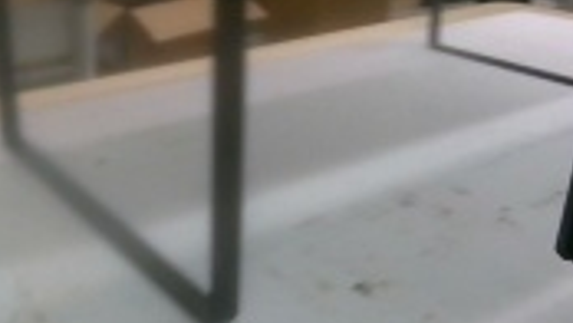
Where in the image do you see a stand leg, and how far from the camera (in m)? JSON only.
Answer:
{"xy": [228, 21], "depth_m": 0.201}

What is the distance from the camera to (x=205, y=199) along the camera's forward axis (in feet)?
1.07

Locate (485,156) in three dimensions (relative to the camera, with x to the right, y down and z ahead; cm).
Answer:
(9.9, -0.4, 39.8)

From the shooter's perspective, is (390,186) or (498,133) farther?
(498,133)

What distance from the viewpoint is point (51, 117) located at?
40.5cm

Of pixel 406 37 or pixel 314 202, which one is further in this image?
pixel 406 37

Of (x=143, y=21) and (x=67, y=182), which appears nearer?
(x=67, y=182)

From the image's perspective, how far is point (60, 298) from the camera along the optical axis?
0.25m

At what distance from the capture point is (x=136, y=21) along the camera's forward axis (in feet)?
7.28

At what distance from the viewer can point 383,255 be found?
0.30 meters

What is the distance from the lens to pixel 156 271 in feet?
0.89

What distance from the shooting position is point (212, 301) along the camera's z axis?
240mm

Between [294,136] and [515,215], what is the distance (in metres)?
0.12

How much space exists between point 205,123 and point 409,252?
6.08 inches

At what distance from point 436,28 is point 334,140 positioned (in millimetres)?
235

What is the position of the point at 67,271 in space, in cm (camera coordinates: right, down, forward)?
(-8.2, 4.2, 26.4)

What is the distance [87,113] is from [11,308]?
19.1cm

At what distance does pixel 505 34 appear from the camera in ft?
2.11
